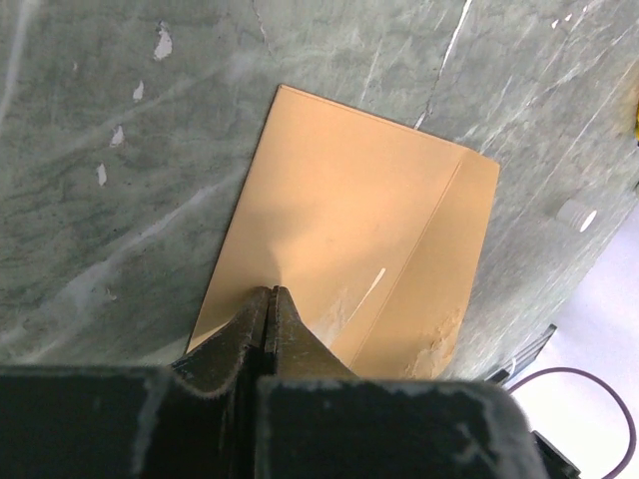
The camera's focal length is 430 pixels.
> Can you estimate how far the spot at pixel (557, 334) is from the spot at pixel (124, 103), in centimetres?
83.9 cm
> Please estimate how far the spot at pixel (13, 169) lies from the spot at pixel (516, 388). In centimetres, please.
88.3 cm
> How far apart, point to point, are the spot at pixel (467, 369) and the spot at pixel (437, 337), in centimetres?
28.5 cm
